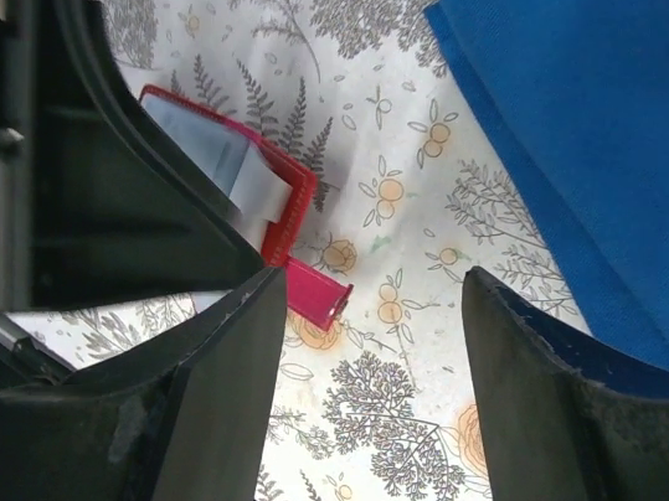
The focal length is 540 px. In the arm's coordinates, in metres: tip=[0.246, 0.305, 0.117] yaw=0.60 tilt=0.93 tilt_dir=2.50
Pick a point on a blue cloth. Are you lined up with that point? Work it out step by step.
Blue cloth: pixel (667, 40)
Going straight down, the gripper lands at: (471, 247)
Gap right in the picture ~ 0.079 m
Gap up in the picture ~ 0.078 m
Picture right, in the arm's axes = (cos(yaw), sin(yaw)) = (cos(0.60), sin(0.60)) = (0.825, 0.565)
Picture up, in the arm's axes = (-sin(yaw), cos(yaw)) = (-0.565, 0.825)
Move = gap right * picture right + gap up * picture up = 0.079 * (0.825, 0.565) + 0.078 * (-0.565, 0.825) = (0.021, 0.109) m
Target = tip + move = (0.246, 0.305) + (0.021, 0.109) = (0.267, 0.414) m
Length of the move = sqrt(0.021**2 + 0.109**2) = 0.111 m
Lined up (within 0.02 m)? 0.111 >= 0.02, so no
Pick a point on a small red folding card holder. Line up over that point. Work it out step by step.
Small red folding card holder: pixel (317, 297)
Going straight down, the gripper lands at: (471, 247)
Gap right in the picture ~ -0.059 m
Gap up in the picture ~ -0.020 m
Picture right, in the arm's axes = (cos(yaw), sin(yaw)) = (cos(0.60), sin(0.60)) = (0.825, 0.565)
Picture up, in the arm's axes = (-sin(yaw), cos(yaw)) = (-0.565, 0.825)
Move = gap right * picture right + gap up * picture up = -0.059 * (0.825, 0.565) + (-0.020) * (-0.565, 0.825) = (-0.037, -0.050) m
Target = tip + move = (0.246, 0.305) + (-0.037, -0.050) = (0.209, 0.255) m
Length of the move = sqrt((-0.037)**2 + (-0.050)**2) = 0.062 m
Lined up before moving (within 0.02 m)? 0.062 >= 0.02, so no
